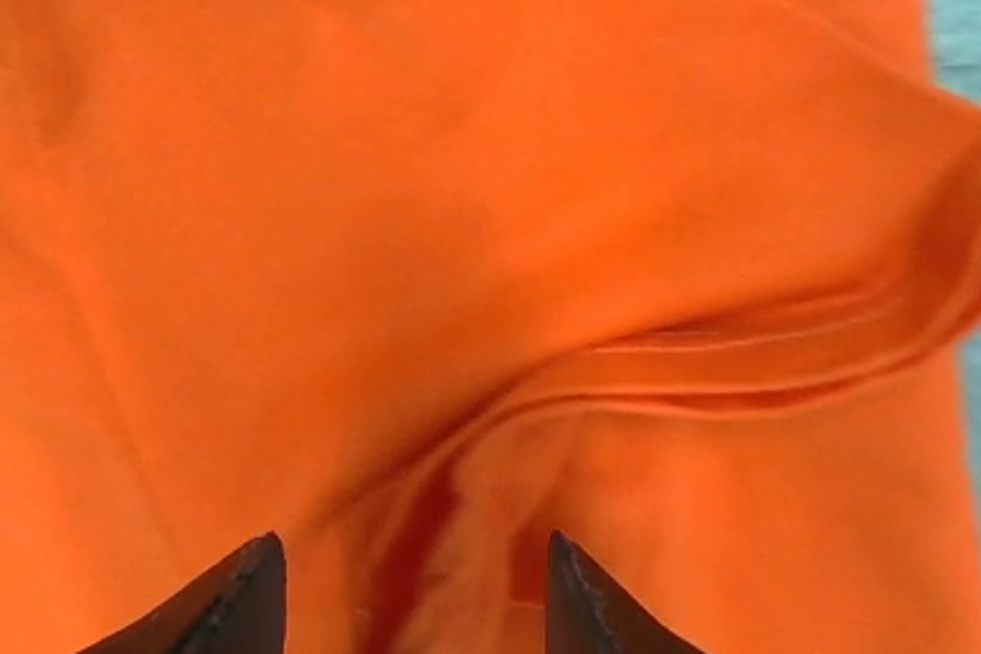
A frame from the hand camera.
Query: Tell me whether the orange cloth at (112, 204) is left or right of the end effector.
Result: Left
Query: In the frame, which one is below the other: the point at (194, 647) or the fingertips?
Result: The point at (194, 647)
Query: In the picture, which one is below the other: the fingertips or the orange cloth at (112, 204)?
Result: The fingertips
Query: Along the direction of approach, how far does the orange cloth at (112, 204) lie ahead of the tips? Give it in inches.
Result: 2.2 inches
